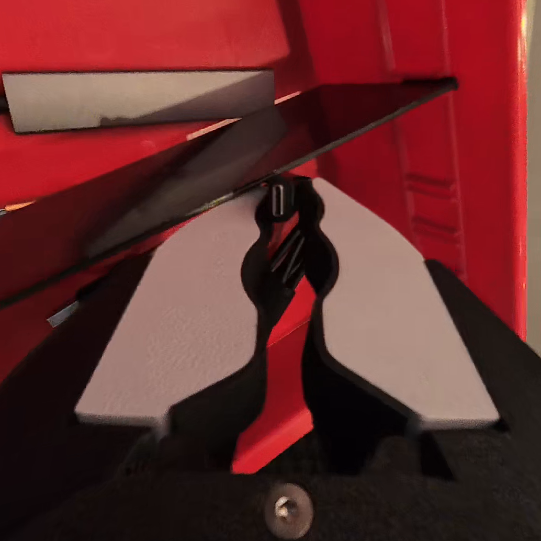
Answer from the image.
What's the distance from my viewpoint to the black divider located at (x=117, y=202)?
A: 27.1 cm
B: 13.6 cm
B

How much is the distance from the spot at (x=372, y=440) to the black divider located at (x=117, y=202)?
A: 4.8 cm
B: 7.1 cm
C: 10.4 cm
C

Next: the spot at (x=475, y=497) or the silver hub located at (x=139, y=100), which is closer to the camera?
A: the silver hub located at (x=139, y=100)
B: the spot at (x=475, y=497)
B

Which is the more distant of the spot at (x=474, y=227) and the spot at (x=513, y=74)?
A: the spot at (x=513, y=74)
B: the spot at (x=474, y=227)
B

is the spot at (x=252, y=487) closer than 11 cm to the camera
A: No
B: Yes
B

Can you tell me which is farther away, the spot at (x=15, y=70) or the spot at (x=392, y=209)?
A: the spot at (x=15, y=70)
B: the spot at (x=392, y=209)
B

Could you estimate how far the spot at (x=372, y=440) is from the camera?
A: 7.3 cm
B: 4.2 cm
A

